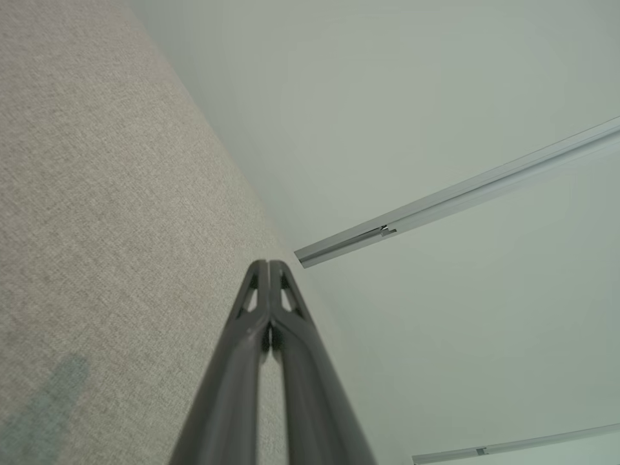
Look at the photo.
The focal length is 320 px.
distance from the point at (500,345) to the point at (597,115) (cm) ... 61
distance from the point at (577,24) to the point at (99,81) (cm) ... 73
distance from the point at (292,210) to the point at (104,97) (cm) ... 54
